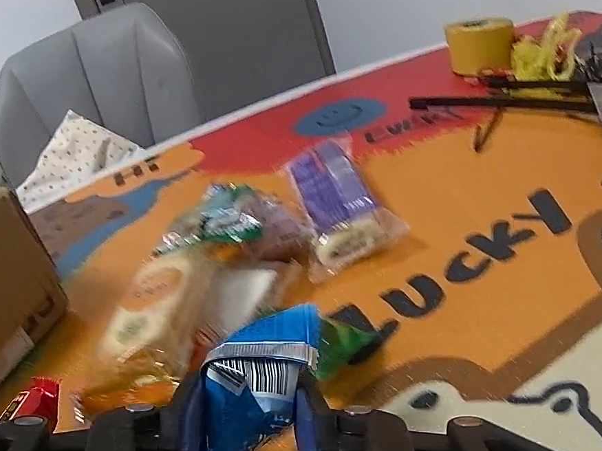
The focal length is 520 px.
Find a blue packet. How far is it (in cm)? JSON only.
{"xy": [252, 372], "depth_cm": 13.4}
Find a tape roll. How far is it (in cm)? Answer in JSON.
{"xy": [481, 43], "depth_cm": 46.2}
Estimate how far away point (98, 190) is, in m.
0.54
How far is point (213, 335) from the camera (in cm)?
24.0
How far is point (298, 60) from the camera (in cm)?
200.6
